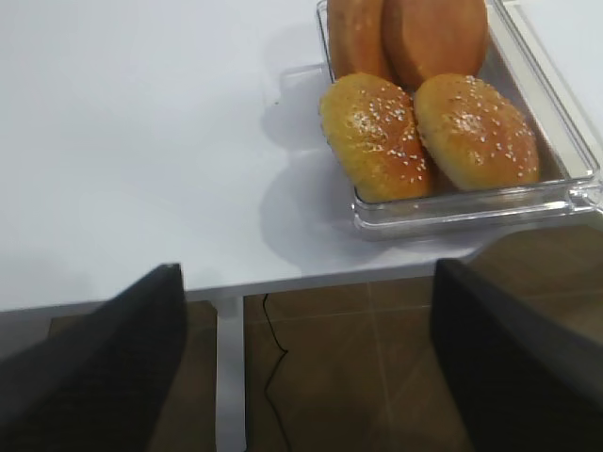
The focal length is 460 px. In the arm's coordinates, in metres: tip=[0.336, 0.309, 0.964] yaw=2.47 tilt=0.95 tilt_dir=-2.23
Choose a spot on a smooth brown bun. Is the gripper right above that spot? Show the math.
Smooth brown bun: pixel (476, 136)
Where the gripper would land: (310, 414)
Error right in the image: about 0.094 m
Error up in the image: about 0.126 m
Image right, in the arm's axes = (cos(yaw), sin(yaw)) = (cos(2.47), sin(2.47)) = (-0.783, 0.622)
Image up, in the arm's axes = (-sin(yaw), cos(yaw)) = (-0.622, -0.783)
Move = error right * image right + error up * image up = 0.094 * (-0.783, 0.622) + 0.126 * (-0.622, -0.783) = (-0.152, -0.040) m
Target = tip + move = (0.336, 0.309) + (-0.152, -0.040) = (0.184, 0.269) m
Distance to move = sqrt((-0.152)^2 + (-0.040)^2) = 0.157 m
Lined up (within 0.02 m)? 0.157 >= 0.02, so no
